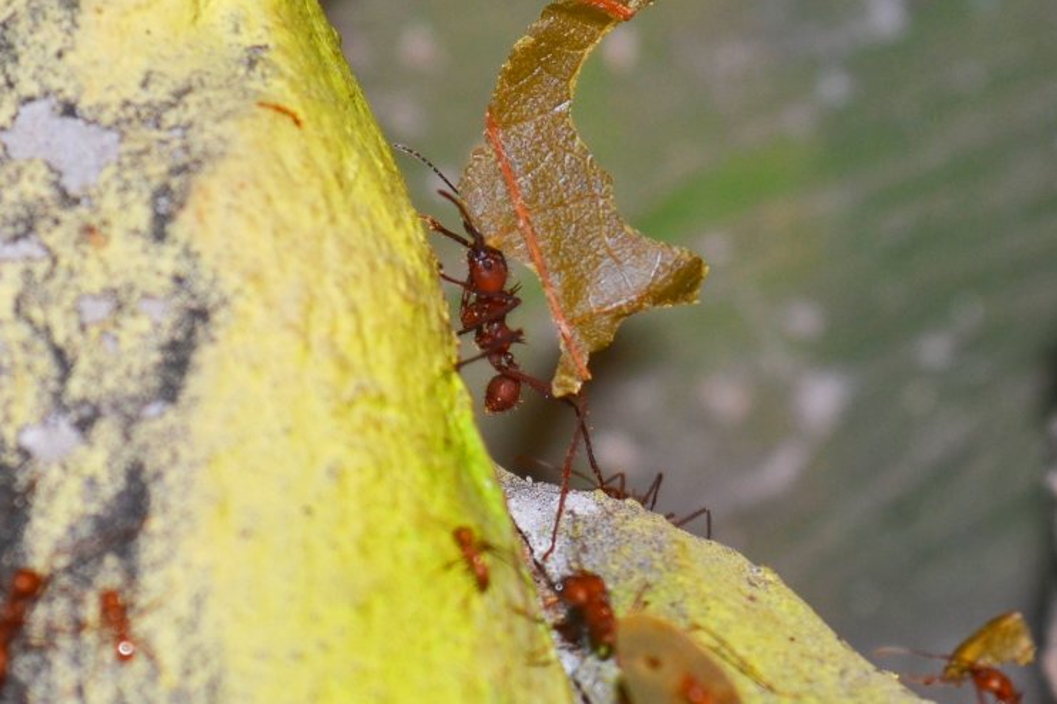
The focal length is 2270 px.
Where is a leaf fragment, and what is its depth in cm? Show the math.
Pixel: (567, 181)
Edge pixels: (554, 3), (576, 389)
Apparent size = √((576 − 554)² + (389 − 3)²) = 387 px
Real size ≈ 1.8 cm
Distance = focal length × real size ÷ apparent size = 2270 × 1.8 ÷ 387 = 10.6 cm
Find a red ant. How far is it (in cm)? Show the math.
Pixel: (485, 301)
Edge pixels: (417, 150), (515, 404)
Apparent size = √((515 − 417)² + (404 − 150)²) = 272 px
Real size ≈ 1.4 cm
Distance = focal length × real size ÷ apparent size = 2270 × 1.4 ÷ 272 = 11.7 cm
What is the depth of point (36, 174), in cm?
8.4
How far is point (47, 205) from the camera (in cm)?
8.4
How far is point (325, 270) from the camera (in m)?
0.085
